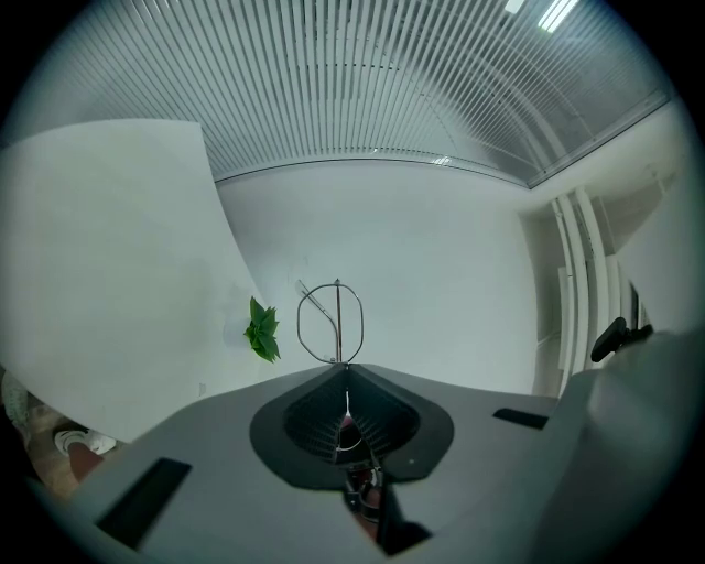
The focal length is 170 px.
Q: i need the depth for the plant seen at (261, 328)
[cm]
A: 40.3 centimeters
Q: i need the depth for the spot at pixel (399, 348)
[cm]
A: 76.8 centimeters
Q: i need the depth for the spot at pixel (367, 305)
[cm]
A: 76.3 centimeters
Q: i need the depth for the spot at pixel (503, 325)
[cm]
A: 82.2 centimeters
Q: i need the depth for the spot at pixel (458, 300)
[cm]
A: 80.2 centimeters
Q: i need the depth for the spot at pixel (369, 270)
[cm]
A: 76.1 centimeters
